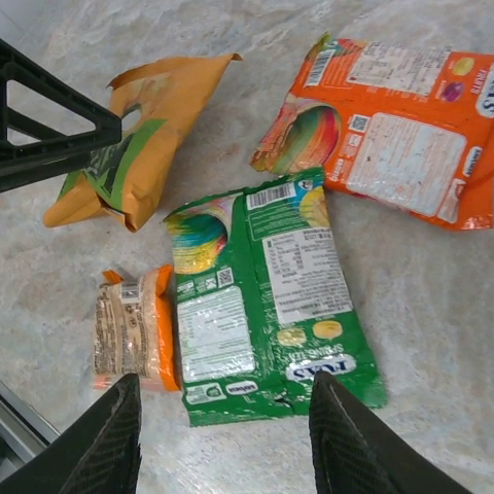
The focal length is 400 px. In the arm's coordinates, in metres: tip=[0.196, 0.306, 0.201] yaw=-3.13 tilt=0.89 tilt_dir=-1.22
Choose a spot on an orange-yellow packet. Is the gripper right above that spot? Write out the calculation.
Orange-yellow packet: pixel (410, 129)
Going straight down, the gripper lands at: (337, 401)
Gap right in the image ≈ 0.070 m
Gap up in the image ≈ 0.172 m
Image right, in the arm's axes = (cos(yaw), sin(yaw)) = (cos(-3.13), sin(-3.13)) = (-1.000, -0.012)
Image up, in the arm's axes = (-sin(yaw), cos(yaw)) = (0.012, -1.000)
Move = gap right × image right + gap up × image up = 0.070 × (-1.000, -0.012) + 0.172 × (0.012, -1.000) = (-0.068, -0.173) m
Goal = tip + move = (0.196, 0.306) + (-0.068, -0.173) = (0.128, 0.133) m
Distance to move = √((-0.068)² + (-0.173)²) = 0.186 m
Lined up (within 0.02 m)? 0.186 ≥ 0.02, so no
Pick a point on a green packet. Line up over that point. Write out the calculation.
Green packet: pixel (268, 318)
Going straight down, the gripper lands at: (337, 401)
Gap right in the image ≈ -0.035 m
Gap up in the image ≈ 0.051 m
Image right, in the arm's axes = (cos(yaw), sin(yaw)) = (cos(-3.13), sin(-3.13)) = (-1.000, -0.012)
Image up, in the arm's axes = (-sin(yaw), cos(yaw)) = (0.012, -1.000)
Move = gap right × image right + gap up × image up = -0.035 × (-1.000, -0.012) + 0.051 × (0.012, -1.000) = (0.036, -0.051) m
Goal = tip + move = (0.196, 0.306) + (0.036, -0.051) = (0.232, 0.255) m
Distance to move = √(0.036² + (-0.051)²) = 0.062 m
Lined up already (within 0.02 m)? 0.062 ≥ 0.02, so no
